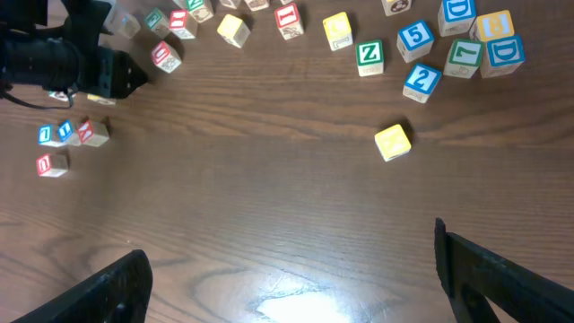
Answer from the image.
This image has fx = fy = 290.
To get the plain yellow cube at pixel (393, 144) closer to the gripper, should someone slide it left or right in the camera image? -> left
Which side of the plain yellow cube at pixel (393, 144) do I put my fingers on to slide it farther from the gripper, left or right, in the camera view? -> left
